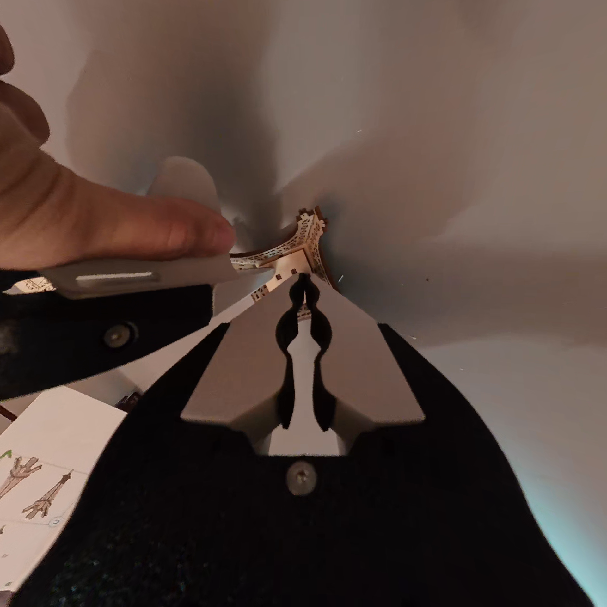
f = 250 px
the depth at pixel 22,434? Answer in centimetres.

20 cm.

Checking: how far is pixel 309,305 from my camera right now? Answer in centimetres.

13 cm.

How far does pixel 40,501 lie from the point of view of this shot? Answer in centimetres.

21 cm.

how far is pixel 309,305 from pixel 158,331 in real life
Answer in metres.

0.07 m.

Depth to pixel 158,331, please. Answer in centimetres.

7 cm.

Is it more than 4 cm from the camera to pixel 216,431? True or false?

True.

